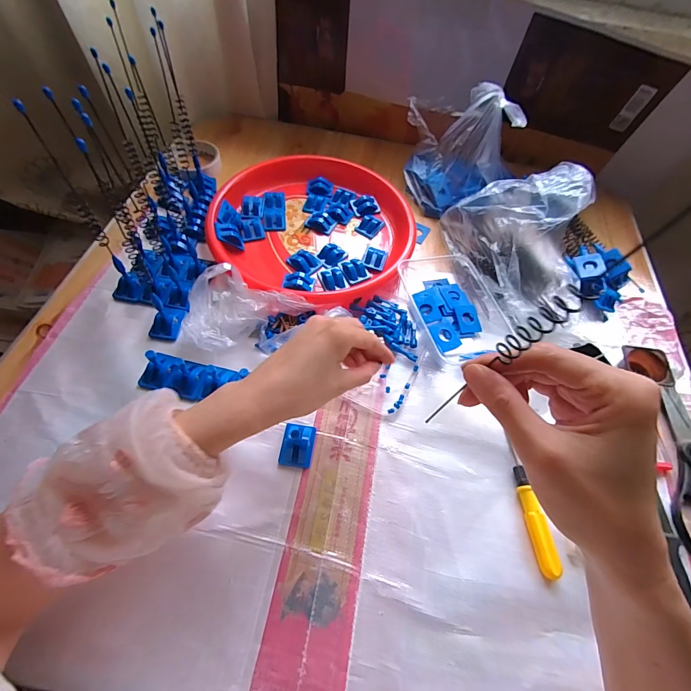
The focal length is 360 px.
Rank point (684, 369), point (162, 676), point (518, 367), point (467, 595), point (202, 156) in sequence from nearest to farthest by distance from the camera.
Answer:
point (518, 367) < point (162, 676) < point (467, 595) < point (684, 369) < point (202, 156)

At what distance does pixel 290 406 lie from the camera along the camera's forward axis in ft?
0.90

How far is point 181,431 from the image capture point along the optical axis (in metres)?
0.25

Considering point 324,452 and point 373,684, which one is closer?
point 373,684

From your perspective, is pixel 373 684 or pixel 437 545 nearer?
pixel 373 684

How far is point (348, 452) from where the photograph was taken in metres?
0.39

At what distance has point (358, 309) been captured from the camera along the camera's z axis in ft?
1.57

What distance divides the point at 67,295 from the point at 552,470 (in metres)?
0.56

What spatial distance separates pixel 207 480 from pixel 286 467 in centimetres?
12.9

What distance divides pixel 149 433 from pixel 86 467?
0.04 meters

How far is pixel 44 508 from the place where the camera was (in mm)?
228

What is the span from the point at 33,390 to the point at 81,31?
2.081 ft

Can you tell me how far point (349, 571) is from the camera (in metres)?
0.33

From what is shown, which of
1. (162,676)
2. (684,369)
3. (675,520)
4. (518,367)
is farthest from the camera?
(684,369)

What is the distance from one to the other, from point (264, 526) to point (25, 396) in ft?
0.98

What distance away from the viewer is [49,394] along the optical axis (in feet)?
1.27

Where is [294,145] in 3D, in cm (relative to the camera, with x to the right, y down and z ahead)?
(-9.7, -38.3, 68.4)

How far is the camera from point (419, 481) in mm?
376

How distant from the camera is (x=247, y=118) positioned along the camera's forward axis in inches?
28.26

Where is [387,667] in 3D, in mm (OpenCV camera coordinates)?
(35, 267, 297)

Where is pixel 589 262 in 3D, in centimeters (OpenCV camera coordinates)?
(35.5, -12.1, 52.0)

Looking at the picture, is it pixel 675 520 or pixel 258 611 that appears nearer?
pixel 258 611

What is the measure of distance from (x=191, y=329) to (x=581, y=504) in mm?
392
